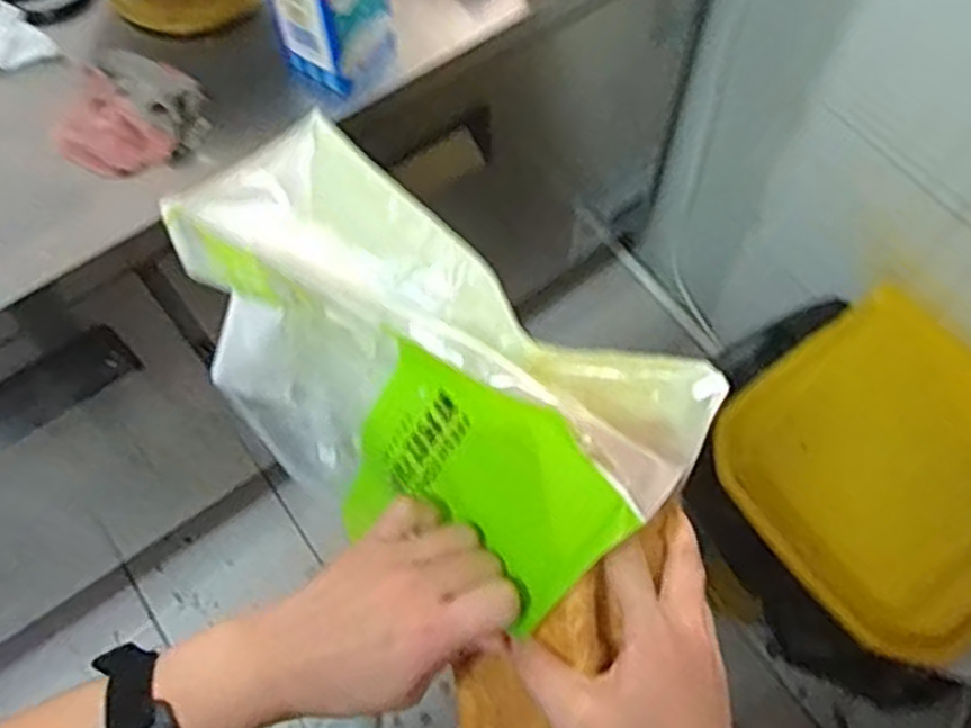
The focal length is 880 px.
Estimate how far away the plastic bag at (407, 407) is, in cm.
48.2
